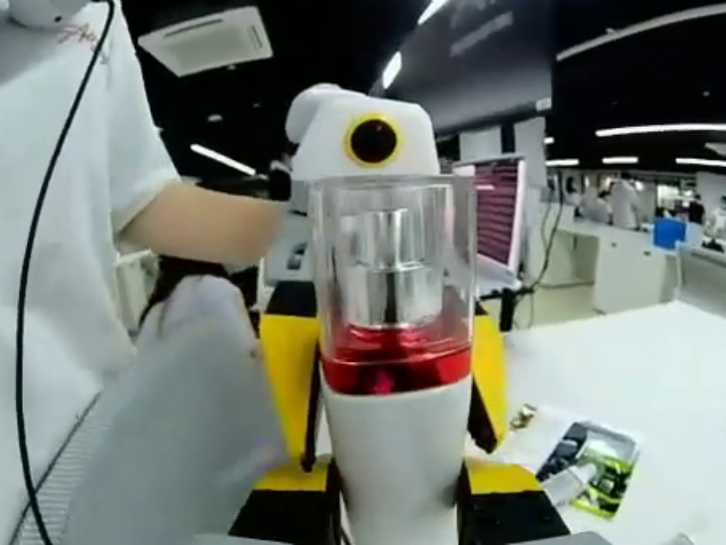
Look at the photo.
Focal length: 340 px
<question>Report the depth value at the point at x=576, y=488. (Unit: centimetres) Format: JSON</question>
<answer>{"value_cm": 23.1}</answer>
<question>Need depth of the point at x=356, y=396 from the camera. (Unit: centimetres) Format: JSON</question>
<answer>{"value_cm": 7.6}</answer>
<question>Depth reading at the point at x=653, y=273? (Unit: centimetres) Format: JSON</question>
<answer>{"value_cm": 183.1}</answer>
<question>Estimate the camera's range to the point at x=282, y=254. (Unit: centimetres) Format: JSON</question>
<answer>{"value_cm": 16.9}</answer>
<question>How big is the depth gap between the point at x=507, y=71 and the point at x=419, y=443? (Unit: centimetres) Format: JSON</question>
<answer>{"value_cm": 37.1}</answer>
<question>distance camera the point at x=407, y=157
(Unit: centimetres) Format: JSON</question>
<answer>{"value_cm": 16.3}</answer>
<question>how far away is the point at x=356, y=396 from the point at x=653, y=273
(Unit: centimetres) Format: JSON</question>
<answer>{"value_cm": 275.1}</answer>
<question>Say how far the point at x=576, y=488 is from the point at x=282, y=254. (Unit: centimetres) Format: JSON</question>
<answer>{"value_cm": 33.1}</answer>
